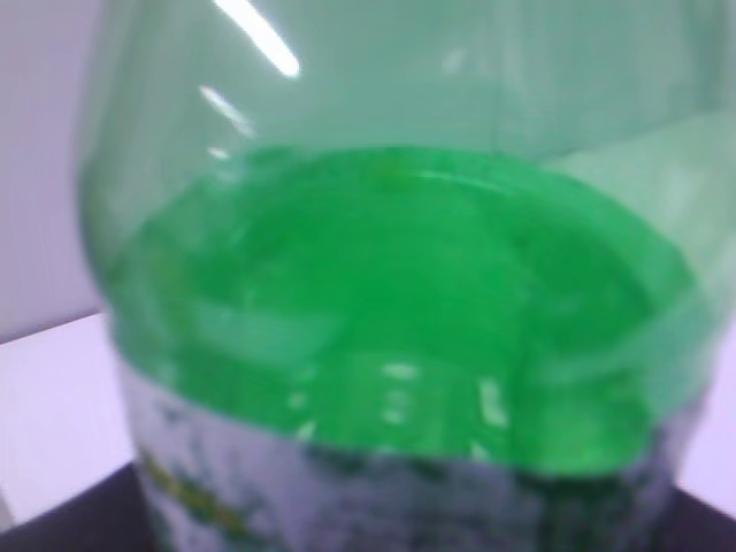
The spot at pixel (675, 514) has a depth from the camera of 6.9 cm.
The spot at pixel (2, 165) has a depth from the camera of 27.5 cm.
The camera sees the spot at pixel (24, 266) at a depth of 30.0 cm.
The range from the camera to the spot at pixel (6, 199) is 28.2 cm.
